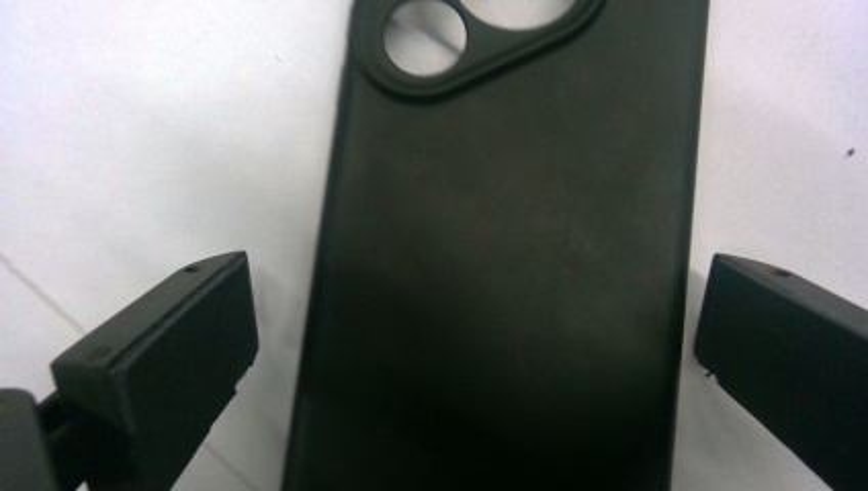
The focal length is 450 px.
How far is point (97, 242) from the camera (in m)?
0.107
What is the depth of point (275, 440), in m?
0.100
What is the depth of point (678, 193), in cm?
9.4
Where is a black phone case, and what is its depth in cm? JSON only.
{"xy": [512, 254], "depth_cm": 8.6}
